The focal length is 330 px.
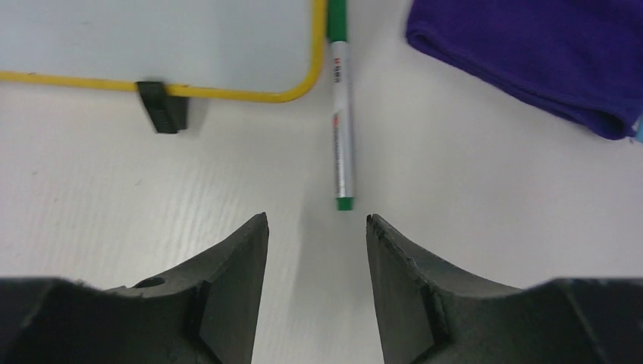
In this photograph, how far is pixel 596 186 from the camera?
0.197 m

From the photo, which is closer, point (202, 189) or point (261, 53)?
point (261, 53)

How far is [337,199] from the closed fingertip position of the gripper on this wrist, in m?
0.044

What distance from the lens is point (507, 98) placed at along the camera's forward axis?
200 millimetres

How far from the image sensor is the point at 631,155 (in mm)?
198

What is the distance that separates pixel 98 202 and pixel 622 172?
0.316 meters

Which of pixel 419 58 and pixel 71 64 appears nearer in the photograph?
pixel 71 64

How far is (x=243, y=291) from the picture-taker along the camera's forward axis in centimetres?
10.0

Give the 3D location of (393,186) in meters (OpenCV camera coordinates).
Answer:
(0.044, 0.002, 0.196)

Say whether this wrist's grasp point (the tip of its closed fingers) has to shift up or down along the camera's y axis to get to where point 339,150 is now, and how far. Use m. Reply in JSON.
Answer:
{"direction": "up", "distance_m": 0.036}

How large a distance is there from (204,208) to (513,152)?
189mm

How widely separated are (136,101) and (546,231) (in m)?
0.260

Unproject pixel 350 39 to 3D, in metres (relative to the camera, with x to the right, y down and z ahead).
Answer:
(0.019, -0.089, 0.203)

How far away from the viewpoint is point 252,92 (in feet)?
0.550

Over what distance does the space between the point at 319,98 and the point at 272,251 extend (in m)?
0.096

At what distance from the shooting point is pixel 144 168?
0.195 metres

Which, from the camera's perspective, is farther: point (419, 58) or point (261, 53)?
point (419, 58)

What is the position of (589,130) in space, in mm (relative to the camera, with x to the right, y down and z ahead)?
(166, -33, 199)

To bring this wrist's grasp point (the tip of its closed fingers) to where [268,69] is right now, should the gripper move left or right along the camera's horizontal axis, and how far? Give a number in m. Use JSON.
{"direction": "left", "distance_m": 0.023}

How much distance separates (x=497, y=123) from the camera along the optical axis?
0.199 metres

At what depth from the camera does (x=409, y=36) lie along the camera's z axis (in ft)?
0.636

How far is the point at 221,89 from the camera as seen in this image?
0.168 metres

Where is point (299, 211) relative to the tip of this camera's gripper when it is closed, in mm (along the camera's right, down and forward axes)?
(-10, 0, 45)

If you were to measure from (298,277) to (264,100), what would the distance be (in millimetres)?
101

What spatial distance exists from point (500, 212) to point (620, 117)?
0.080 metres
